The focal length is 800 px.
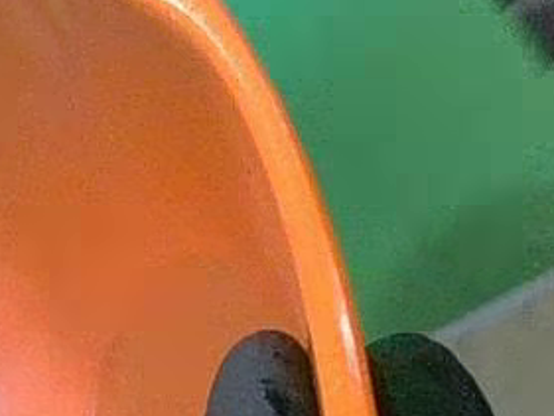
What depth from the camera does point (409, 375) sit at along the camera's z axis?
7.6 centimetres

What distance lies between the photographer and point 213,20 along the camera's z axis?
84mm

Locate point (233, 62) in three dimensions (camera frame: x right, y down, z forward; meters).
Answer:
(-0.004, -0.014, 0.079)

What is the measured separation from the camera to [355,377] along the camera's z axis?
0.219 ft

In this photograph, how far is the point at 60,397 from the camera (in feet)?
0.647

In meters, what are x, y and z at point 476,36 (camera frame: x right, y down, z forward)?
(0.083, -0.071, 0.343)

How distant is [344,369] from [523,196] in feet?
1.089

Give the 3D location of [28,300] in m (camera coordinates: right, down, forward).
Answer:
(-0.061, 0.023, 0.193)

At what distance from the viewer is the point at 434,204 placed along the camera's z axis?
0.386 metres

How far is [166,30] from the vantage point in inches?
3.67

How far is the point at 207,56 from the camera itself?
3.24 inches

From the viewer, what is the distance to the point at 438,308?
0.417m

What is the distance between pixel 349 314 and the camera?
0.069 m

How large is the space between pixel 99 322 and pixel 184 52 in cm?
10.7

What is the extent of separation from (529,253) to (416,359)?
1.099 ft
